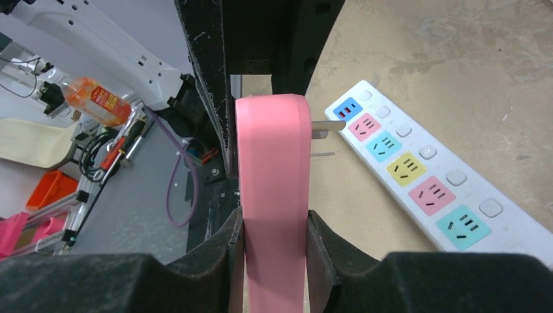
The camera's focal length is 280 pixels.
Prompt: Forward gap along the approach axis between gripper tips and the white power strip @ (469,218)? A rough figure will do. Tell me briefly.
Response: Roughly 6 cm.

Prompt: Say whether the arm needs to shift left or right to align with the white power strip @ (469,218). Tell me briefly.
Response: Right, as far as I can tell.

